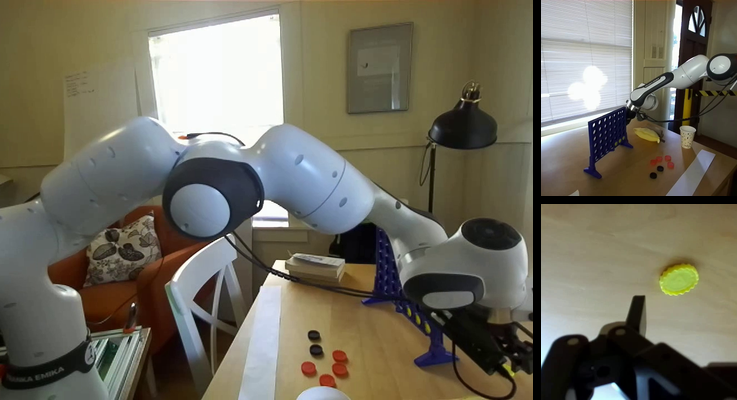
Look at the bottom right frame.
Query: Looking at the small round yellow plastic disc located at (x=679, y=279), how wide is it? Measure in centimeters. A rough figure will do.
Result: around 3 centimeters
Query: How far is the small round yellow plastic disc located at (x=679, y=279) from me, looking through this camera? Measure in centimeters. A rough figure will do.
Result: around 21 centimeters
